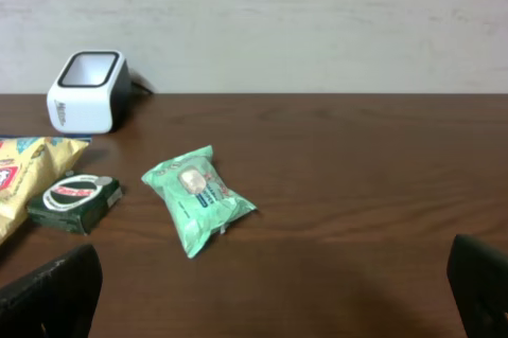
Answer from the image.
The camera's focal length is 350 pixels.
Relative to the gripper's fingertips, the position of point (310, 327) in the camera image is lower.
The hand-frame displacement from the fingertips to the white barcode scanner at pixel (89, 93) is 24 cm to the left, 6 cm down and 37 cm forward.
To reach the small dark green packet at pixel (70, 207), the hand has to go left.
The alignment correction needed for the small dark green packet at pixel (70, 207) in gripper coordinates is 18 cm to the left and 11 cm down.
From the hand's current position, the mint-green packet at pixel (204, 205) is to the left.
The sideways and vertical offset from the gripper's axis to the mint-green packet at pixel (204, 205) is 6 cm to the left and 11 cm down.
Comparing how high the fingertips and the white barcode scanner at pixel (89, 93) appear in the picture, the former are lower.
